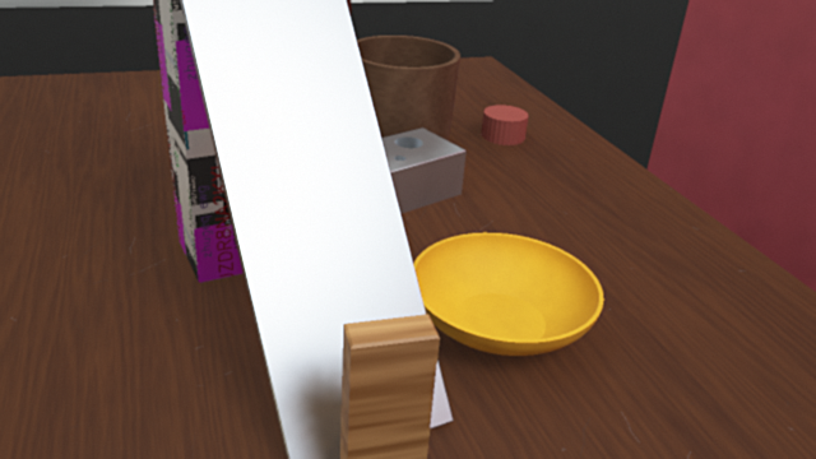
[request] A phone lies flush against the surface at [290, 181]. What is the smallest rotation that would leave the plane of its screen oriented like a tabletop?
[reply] Roughly 50 deg
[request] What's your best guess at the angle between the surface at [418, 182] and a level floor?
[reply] Roughly 90 deg
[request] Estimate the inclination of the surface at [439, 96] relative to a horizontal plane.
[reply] Roughly 88 deg
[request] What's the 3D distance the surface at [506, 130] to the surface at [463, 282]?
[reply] Roughly 20.1 centimeters
